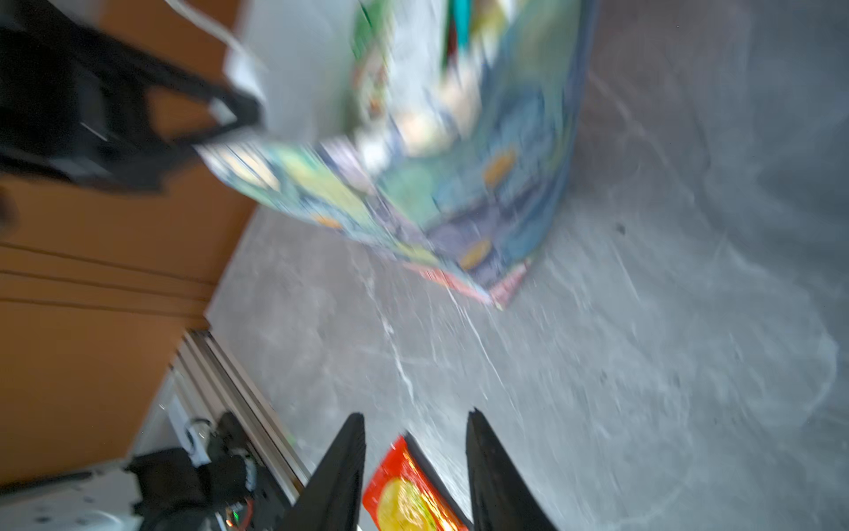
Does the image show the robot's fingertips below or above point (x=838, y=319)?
below

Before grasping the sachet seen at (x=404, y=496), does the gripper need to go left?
yes

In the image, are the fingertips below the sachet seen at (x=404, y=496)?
no

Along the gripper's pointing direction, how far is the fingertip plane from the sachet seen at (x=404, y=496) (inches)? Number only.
4.5

